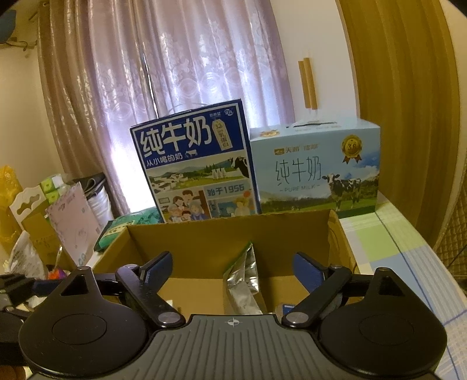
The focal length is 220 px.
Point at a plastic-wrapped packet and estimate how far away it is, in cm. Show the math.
Position in the image: (240, 277)
Edge pixels: (225, 284), (258, 277)
Size in pixels = sqrt((258 - 225)**2 + (284 - 277)**2) = 34 px
True size ~ 4.1 cm
Distance = focal length * true size / size in pixels = 220 * 4.1 / 34 = 26.5 cm
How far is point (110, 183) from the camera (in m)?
1.400
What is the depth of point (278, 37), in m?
0.991
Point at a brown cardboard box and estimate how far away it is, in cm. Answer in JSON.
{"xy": [205, 248], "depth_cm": 33.7}
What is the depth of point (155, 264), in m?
0.102
